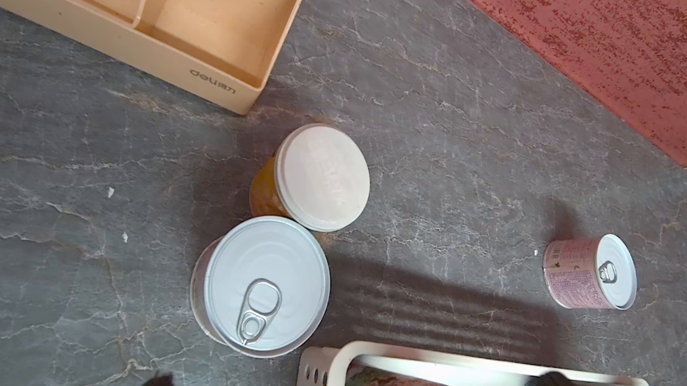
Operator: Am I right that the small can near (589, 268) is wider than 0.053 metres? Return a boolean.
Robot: true
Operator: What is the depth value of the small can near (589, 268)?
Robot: around 39.5 centimetres
